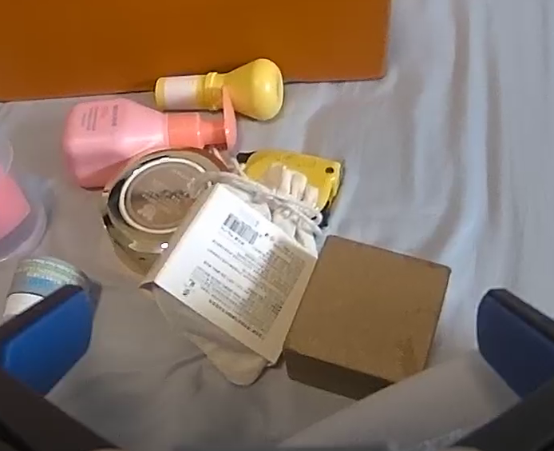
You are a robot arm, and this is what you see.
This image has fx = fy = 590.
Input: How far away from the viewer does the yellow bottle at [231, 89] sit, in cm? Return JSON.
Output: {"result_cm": 38.1}
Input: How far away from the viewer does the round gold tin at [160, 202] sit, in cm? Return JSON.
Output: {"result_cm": 33.2}
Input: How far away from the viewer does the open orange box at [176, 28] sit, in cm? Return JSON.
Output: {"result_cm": 36.4}
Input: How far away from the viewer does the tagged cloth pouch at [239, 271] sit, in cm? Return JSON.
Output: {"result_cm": 29.1}
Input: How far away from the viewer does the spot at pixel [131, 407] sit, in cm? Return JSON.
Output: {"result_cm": 28.3}
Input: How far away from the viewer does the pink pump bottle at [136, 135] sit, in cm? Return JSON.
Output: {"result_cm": 35.4}
